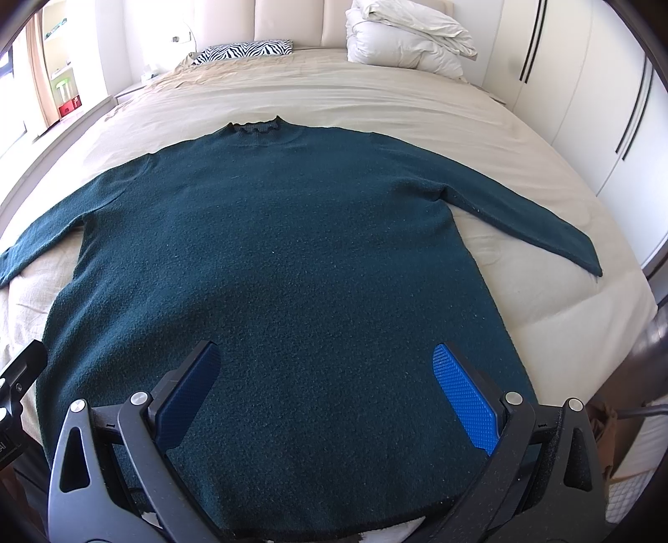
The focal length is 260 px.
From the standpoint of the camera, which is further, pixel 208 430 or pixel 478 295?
pixel 478 295

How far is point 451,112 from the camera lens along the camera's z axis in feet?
2.053

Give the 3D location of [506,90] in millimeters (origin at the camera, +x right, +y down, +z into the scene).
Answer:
(1492, -1504, 1397)

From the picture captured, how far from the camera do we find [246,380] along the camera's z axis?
186 mm

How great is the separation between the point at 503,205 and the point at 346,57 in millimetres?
1423

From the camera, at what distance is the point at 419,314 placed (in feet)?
0.757

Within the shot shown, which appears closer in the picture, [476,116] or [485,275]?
[485,275]

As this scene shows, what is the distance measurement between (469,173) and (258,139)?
14.87 inches

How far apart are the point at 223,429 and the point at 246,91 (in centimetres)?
83.4

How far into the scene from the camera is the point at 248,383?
185 millimetres

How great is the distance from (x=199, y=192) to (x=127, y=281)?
15.9 centimetres

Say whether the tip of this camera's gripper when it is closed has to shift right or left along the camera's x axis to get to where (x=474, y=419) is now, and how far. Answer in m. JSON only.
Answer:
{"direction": "right", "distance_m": 0.049}

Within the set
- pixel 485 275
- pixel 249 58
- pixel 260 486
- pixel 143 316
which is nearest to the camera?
pixel 260 486

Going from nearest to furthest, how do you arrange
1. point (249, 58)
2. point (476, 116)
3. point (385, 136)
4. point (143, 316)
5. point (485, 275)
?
point (143, 316) < point (485, 275) < point (385, 136) < point (476, 116) < point (249, 58)

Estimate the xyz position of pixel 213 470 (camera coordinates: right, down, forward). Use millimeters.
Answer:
(-87, 151, 138)

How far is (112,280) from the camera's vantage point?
222mm

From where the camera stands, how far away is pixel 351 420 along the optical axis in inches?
6.87

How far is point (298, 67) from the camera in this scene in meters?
0.883

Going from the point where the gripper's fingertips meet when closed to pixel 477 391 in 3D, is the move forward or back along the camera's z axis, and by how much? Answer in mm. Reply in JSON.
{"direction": "back", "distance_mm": 59}

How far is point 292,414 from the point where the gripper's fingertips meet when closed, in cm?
9.0

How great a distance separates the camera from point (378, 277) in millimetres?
252

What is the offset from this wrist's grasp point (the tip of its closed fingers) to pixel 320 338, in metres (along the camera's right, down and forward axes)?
(-0.008, 0.021, 0.083)

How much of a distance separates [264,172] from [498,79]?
2441 mm

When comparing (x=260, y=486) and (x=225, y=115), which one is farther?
(x=225, y=115)

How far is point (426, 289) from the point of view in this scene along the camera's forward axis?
247 mm

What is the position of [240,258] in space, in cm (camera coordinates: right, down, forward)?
(-8.9, -1.2, 25.3)

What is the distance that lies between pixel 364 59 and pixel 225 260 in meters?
1.381
